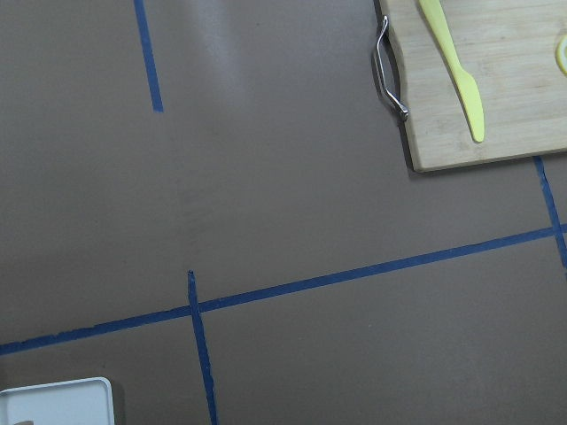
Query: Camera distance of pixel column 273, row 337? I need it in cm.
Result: In camera coordinates, pixel column 273, row 337 has a depth of 41.2 cm.
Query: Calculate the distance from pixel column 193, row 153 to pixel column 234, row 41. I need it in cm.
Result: The segment joining pixel column 193, row 153 and pixel column 234, row 41 has a length of 13.1 cm.
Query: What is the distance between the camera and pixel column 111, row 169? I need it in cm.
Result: The camera is separated from pixel column 111, row 169 by 41.7 cm.
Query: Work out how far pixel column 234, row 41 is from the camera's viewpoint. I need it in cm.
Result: The estimated depth of pixel column 234, row 41 from the camera is 44.3 cm.
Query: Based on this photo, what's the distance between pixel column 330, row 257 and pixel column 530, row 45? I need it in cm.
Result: The distance from pixel column 330, row 257 to pixel column 530, row 45 is 32.4 cm.
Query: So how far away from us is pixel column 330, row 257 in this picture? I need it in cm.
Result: Pixel column 330, row 257 is at a depth of 42.6 cm.
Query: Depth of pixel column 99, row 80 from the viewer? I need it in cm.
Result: Relative to the camera, pixel column 99, row 80 sits at a depth of 42.6 cm.
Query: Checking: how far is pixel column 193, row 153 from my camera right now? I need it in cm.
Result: The camera is separated from pixel column 193, row 153 by 42.6 cm.
